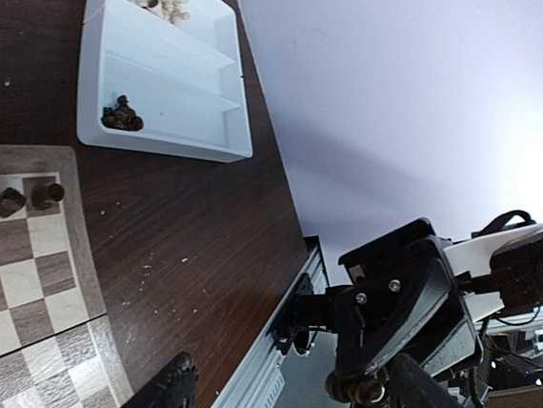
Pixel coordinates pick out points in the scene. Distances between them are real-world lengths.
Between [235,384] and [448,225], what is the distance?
540 millimetres

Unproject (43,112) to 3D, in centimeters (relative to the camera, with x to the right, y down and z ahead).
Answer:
(-20.4, -8.1, 22.9)

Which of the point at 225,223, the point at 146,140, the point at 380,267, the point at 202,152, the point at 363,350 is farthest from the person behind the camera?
the point at 225,223

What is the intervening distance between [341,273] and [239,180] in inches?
15.86

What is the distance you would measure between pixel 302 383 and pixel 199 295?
342 mm

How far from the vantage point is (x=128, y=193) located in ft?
1.018

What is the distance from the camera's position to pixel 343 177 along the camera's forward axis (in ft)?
2.307

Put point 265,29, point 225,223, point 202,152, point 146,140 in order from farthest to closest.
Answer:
point 265,29, point 225,223, point 202,152, point 146,140

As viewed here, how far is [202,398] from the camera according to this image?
339mm

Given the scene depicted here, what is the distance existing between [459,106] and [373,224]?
0.324m

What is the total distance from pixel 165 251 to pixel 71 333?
0.153m

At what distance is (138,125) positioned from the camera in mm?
316

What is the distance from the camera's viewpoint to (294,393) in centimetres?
53.6

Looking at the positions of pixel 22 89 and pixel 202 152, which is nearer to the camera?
pixel 22 89

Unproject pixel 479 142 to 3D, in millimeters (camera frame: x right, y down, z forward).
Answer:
(427, -128, 556)

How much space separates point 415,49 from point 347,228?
1.411 ft

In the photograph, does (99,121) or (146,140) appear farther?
(146,140)

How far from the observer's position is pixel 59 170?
219 millimetres

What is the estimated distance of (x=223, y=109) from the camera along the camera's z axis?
482 mm

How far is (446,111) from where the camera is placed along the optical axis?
0.570 meters

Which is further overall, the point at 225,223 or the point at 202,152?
the point at 225,223

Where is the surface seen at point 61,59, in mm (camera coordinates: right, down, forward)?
(-206, -139, 245)

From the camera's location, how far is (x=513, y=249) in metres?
0.124
